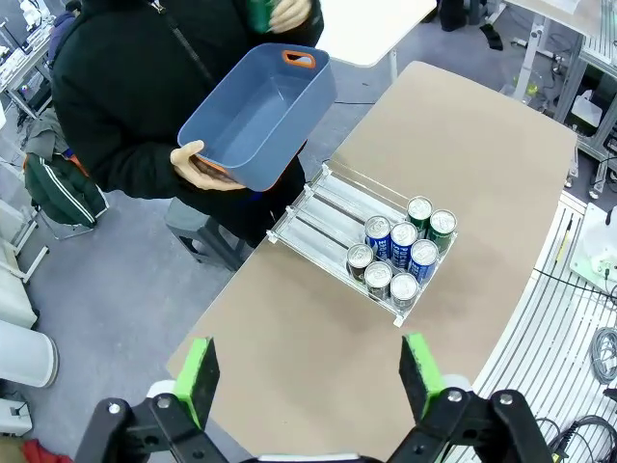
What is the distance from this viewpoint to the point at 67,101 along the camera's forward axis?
20.73 inches

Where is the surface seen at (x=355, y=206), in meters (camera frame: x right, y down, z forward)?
(0.111, -0.065, 0.843)

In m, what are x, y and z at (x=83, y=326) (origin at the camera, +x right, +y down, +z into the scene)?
(-1.495, 0.614, 1.887)

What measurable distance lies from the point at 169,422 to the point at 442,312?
0.704 metres

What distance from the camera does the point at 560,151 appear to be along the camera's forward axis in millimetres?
784

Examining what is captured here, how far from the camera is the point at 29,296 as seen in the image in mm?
2104

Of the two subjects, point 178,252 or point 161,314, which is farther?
point 178,252

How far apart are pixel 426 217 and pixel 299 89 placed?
36.9 cm

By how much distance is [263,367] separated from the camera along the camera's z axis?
2.390ft

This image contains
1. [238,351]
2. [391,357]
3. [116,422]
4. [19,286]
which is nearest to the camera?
[116,422]

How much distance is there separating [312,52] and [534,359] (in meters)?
0.882

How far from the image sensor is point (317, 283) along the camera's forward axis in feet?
2.580

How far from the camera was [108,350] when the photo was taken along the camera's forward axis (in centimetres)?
178.1

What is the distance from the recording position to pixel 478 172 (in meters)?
0.813

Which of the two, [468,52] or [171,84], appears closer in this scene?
[171,84]

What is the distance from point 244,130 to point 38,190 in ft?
6.033

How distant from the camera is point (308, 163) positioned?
81.07 inches

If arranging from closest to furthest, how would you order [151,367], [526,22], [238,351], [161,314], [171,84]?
[171,84] → [238,351] → [151,367] → [161,314] → [526,22]

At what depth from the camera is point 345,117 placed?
85.22 inches

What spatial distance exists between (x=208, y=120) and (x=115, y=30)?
266 millimetres

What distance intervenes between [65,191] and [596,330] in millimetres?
2578

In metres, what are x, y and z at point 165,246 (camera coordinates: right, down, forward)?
(-0.890, 0.080, 2.008)

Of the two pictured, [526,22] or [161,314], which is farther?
[526,22]
